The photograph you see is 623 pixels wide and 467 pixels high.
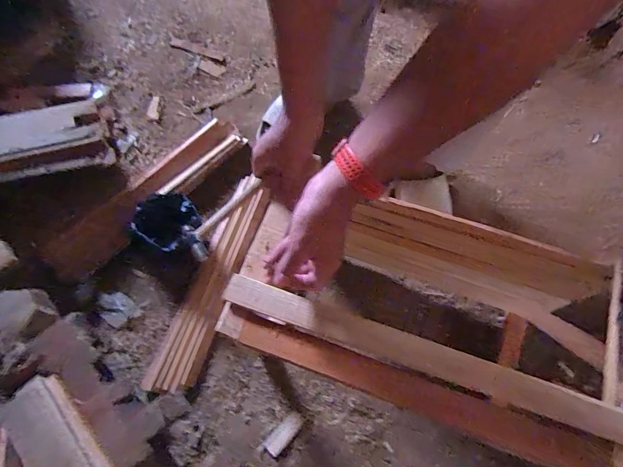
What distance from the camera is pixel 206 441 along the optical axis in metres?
0.695

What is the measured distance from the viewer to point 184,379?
2.386 ft

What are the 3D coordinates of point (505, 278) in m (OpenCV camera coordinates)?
(0.444, 0.103, 0.821)

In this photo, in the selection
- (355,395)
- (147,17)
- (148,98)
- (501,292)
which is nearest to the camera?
(355,395)

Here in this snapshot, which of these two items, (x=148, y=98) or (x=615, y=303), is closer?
(x=615, y=303)

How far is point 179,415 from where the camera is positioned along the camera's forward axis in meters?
0.701

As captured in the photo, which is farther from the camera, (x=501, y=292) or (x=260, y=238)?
(x=501, y=292)

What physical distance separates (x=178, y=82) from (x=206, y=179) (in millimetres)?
353

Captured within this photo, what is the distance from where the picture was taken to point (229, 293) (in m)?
0.469

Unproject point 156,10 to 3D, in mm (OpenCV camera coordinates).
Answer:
(-481, -692, 1115)

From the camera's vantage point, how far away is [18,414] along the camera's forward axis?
0.371 m

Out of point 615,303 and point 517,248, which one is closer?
point 615,303

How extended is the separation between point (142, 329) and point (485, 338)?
0.743m

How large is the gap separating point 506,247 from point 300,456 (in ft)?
2.112

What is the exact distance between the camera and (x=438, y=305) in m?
0.823

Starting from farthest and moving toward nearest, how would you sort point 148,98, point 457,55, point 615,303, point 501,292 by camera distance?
point 148,98
point 501,292
point 615,303
point 457,55

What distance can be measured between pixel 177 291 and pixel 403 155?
2.169ft

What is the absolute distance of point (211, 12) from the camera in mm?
1110

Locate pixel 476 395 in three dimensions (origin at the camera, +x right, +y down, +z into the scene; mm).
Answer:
(329, 323, 717)

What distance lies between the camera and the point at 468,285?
2.731 feet

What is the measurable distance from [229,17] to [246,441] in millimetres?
1144

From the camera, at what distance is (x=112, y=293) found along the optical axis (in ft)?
2.586

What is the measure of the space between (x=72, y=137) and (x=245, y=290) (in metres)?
0.610
